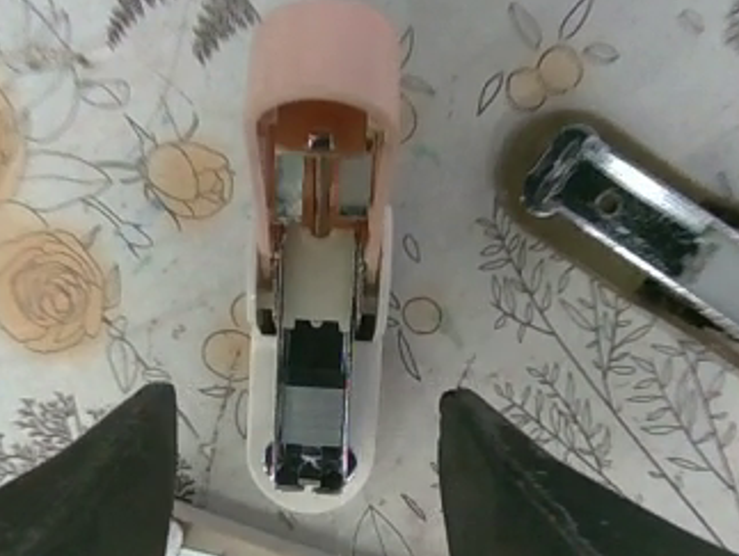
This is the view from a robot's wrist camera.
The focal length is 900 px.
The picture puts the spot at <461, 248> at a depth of 0.193 m.
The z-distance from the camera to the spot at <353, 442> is 0.186 m.
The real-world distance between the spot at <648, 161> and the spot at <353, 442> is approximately 0.083 m.
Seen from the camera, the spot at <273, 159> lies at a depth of 0.134 m.
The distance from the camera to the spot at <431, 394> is 0.196 m.
